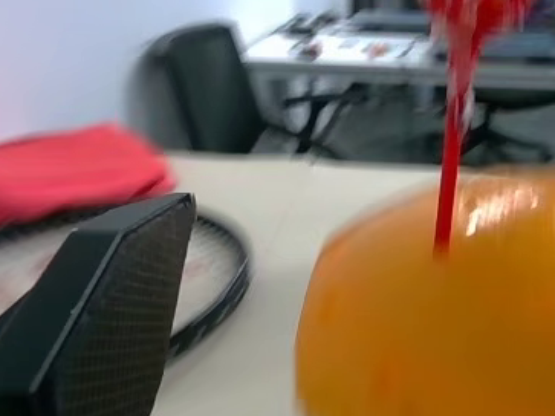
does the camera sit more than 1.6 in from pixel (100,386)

Yes

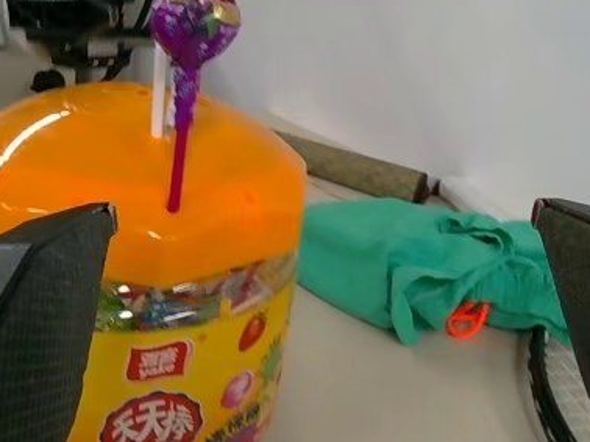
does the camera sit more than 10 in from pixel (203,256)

No

